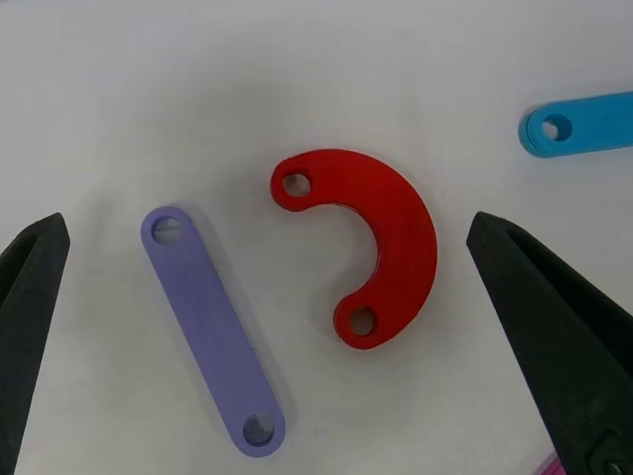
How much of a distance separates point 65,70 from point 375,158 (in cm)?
12.0

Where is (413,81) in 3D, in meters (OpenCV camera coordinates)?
(0.034, -0.056, 0.196)

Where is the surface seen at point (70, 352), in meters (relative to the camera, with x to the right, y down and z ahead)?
(-0.084, 0.039, 0.164)

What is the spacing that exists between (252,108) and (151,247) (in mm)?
62

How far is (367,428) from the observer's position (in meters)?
0.172

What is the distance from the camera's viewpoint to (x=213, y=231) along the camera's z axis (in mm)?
177

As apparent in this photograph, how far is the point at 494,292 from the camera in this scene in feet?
0.381

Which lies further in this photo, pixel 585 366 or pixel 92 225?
pixel 92 225

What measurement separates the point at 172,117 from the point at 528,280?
0.434 feet

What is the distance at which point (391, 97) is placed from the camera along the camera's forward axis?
0.637ft

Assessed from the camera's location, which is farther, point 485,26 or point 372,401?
point 485,26

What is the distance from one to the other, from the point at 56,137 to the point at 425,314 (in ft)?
0.476

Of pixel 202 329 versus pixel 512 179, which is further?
pixel 512 179

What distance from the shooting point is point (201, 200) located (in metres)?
0.178

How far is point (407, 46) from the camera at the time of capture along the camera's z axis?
0.199 meters

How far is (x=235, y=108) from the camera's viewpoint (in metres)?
0.186

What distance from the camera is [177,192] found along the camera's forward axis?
178mm

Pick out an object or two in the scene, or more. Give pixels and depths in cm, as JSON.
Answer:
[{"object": "short purple strip", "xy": [211, 332], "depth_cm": 16.5}, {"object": "red curve", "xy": [406, 243], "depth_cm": 17.8}]
